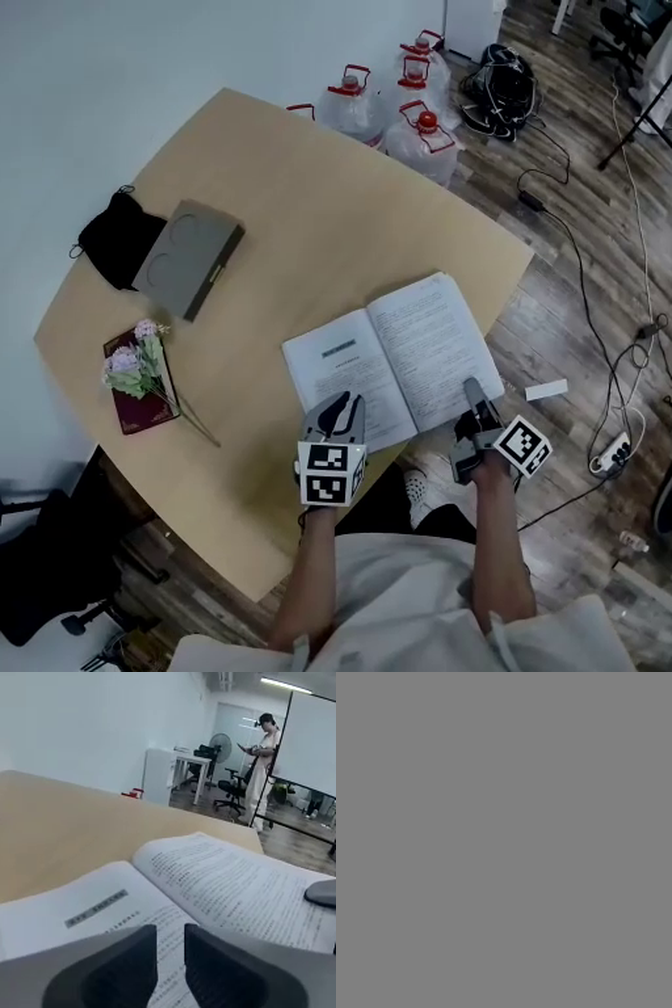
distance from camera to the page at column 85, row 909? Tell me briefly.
Estimated at 19.2 cm.

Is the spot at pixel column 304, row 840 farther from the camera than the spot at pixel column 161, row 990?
yes

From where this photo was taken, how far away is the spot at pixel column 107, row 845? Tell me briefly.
Close to 33.4 cm.

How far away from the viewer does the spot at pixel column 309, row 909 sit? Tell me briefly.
It's 19.7 cm away.

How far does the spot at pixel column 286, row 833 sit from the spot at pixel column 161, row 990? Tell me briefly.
Approximately 335.9 cm.

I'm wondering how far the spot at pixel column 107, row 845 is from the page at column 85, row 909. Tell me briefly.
15.7 cm or so.

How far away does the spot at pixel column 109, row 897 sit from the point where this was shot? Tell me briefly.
I'd say 21.3 cm.

